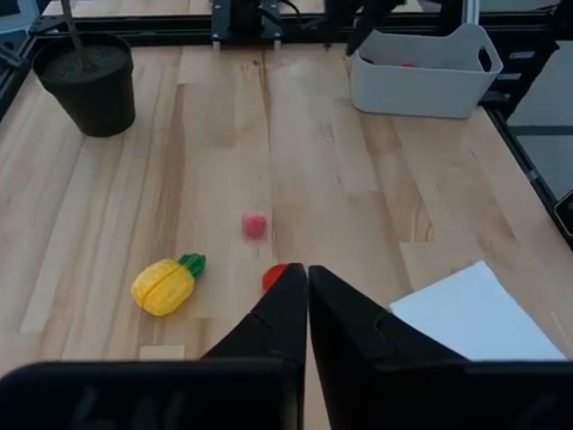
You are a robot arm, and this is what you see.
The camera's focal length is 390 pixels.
Operator: what is the distance from camera to the spot at (221, 40) minus the distance to the spot at (518, 312)
In cm, please.
Robot: The spot at (221, 40) is farther by 28.1 cm.
Operator: How far does the spot at (69, 68) sit from the spot at (518, 312)? In cm, please.
Robot: approx 59.1 cm
Operator: Given the spot at (321, 126) and the spot at (69, 68), return the one closer to the camera.
Robot: Should be the spot at (69, 68).
Operator: Which is the more faraway one, the spot at (114, 112) or the spot at (530, 47)?
Robot: The more distant is the spot at (530, 47).
Operator: Work out how far the spot at (172, 289) is from the camera's viewpoint. In cm, please.
Robot: 35.7 cm.
Operator: Measure how far the spot at (114, 112) and the spot at (321, 126) are from each other. In cm, please.
Robot: Just about 28.9 cm.
Operator: I need the actual distance from the spot at (172, 289) to the spot at (530, 47), not the on-screen one. In cm, please.
Robot: That's roughly 81.9 cm.
